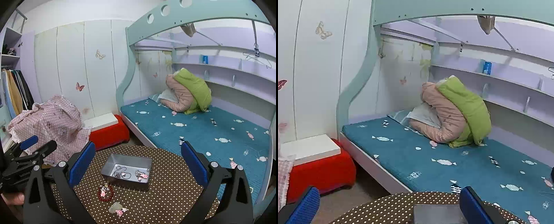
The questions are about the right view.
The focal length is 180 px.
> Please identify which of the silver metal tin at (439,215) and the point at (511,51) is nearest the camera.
silver metal tin at (439,215)
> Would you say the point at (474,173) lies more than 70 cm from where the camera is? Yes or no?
Yes.
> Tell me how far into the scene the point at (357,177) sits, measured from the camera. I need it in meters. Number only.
1.448
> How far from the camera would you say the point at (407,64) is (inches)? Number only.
72.8
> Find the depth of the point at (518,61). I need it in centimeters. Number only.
148.0
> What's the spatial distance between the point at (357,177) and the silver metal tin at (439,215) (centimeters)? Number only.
132.4
